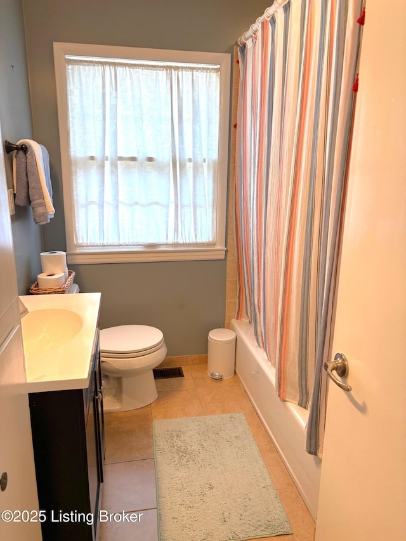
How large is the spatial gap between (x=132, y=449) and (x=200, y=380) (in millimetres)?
810

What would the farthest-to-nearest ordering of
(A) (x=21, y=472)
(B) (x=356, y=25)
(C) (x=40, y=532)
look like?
(B) (x=356, y=25)
(C) (x=40, y=532)
(A) (x=21, y=472)

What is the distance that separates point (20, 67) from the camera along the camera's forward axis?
2223 mm

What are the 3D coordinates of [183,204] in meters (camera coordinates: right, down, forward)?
(-0.14, -0.47, 2.80)

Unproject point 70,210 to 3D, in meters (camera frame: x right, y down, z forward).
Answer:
(-0.88, -0.40, 2.64)

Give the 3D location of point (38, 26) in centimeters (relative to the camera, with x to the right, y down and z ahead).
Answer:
(-98, -145, 236)

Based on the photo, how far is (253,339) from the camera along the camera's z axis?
2652mm

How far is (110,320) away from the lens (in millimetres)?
2863

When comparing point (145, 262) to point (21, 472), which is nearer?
point (21, 472)

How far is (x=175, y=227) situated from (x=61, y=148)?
90 centimetres

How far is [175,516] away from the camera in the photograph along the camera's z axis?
5.61ft

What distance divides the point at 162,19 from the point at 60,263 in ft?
5.42

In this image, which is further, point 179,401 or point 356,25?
point 179,401

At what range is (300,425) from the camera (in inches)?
71.2

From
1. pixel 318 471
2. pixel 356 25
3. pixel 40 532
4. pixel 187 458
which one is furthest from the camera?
pixel 187 458

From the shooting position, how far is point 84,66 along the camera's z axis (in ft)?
8.11

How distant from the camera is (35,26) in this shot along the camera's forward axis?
2359mm

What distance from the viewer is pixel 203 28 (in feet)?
8.41

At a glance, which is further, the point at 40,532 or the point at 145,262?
the point at 145,262

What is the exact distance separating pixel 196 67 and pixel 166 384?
2.15 metres

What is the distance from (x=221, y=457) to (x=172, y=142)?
197cm

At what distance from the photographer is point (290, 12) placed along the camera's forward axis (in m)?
1.78

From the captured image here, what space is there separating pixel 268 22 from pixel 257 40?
17 cm
